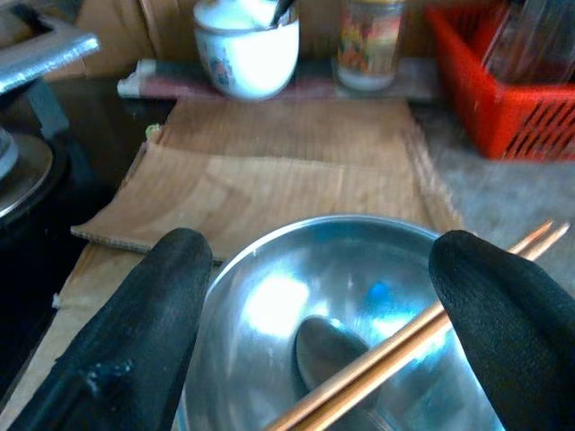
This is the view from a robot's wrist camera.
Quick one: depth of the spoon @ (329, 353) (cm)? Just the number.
18.2

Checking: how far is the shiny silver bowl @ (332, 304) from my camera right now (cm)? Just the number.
19.3

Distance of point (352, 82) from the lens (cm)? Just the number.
42.7

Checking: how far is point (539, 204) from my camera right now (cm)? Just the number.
30.5

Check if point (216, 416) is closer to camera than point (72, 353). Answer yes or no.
no

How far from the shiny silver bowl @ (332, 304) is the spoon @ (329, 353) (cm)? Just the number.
2.4

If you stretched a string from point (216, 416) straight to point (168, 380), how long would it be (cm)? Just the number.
8.9

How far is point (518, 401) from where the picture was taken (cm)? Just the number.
6.8

